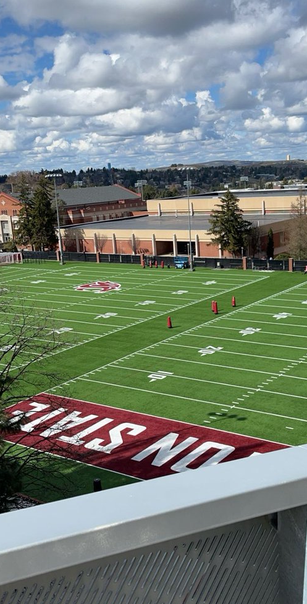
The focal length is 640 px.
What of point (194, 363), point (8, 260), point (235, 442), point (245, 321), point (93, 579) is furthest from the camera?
point (8, 260)

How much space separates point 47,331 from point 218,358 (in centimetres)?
890

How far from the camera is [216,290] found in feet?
137

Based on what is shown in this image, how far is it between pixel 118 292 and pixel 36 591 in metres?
41.0

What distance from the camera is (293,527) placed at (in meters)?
2.73

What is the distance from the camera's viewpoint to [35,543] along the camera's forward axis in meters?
2.16

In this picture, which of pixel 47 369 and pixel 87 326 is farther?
pixel 87 326

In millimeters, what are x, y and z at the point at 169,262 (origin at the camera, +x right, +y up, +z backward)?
(1365, 3357, -54538)

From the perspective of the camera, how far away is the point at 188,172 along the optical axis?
188 feet

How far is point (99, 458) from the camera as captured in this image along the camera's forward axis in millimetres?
18247

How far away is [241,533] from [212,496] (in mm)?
386

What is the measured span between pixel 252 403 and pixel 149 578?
19.4 m

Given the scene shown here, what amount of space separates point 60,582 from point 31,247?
238ft

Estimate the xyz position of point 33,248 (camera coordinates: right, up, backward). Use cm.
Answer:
(-1351, 599, -7277)

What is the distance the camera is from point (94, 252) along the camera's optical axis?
216 feet

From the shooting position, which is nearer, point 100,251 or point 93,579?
point 93,579

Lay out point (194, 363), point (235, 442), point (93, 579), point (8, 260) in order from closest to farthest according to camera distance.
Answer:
point (93, 579), point (235, 442), point (194, 363), point (8, 260)

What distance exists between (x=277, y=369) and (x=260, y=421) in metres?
5.21

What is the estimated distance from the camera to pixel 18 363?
28426 mm

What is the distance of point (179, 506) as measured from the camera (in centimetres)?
235

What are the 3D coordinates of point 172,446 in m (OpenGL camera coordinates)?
(0.55, -4.18, -18.60)

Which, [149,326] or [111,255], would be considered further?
[111,255]

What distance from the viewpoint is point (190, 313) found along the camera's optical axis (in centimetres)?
3547
